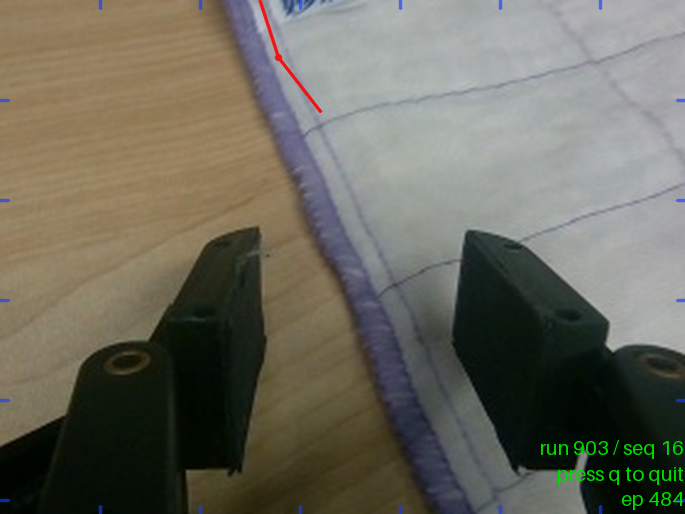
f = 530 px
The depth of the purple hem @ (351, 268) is 119 millimetres.
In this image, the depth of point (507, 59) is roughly 157 millimetres.
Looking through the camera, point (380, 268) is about 120 millimetres away.
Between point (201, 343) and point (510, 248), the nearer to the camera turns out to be point (201, 343).
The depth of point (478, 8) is 166 millimetres.
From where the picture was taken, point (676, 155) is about 147 millimetres away.
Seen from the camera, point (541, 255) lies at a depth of 127 millimetres.
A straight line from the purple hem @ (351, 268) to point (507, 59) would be 85 millimetres long.
